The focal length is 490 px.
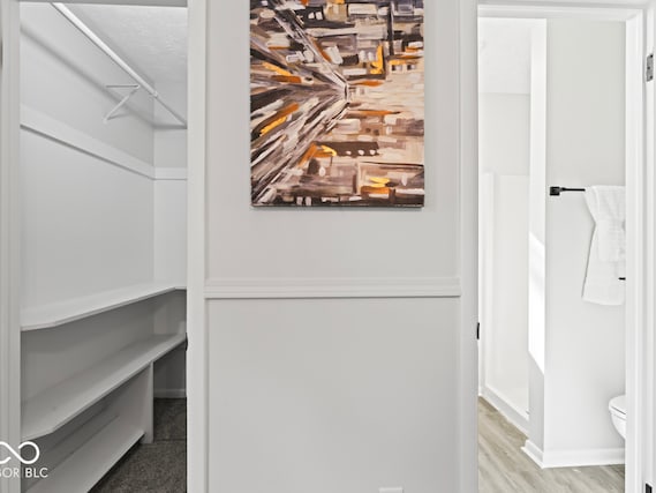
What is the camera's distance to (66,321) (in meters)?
2.10

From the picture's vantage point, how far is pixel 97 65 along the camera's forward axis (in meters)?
2.95

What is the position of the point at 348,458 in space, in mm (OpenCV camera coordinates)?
(71, 723, 1681)

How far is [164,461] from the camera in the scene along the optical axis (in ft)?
9.50

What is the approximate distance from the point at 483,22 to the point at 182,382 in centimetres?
347

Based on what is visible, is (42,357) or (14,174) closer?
(14,174)

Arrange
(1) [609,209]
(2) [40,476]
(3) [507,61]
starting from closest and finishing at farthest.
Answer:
1. (2) [40,476]
2. (1) [609,209]
3. (3) [507,61]

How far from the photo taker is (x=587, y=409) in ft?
9.17

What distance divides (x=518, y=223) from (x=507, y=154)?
0.61 meters

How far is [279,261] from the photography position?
1.68 m

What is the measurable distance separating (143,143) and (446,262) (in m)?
2.89

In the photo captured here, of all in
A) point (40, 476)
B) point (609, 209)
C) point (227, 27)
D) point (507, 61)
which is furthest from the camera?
point (507, 61)

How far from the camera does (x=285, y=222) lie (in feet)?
5.51

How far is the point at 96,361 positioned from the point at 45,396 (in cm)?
57

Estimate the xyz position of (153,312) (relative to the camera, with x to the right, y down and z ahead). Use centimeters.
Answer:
(-140, 53, 399)

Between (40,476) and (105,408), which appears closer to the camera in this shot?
(40,476)

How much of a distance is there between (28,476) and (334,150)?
195cm

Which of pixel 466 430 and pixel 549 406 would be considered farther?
pixel 549 406

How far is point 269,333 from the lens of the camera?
1678 mm

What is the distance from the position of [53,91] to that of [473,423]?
95.2 inches

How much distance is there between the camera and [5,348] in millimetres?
1714

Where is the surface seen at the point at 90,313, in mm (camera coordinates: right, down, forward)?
(-1097, 309, 2288)

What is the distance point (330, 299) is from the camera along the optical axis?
5.56ft
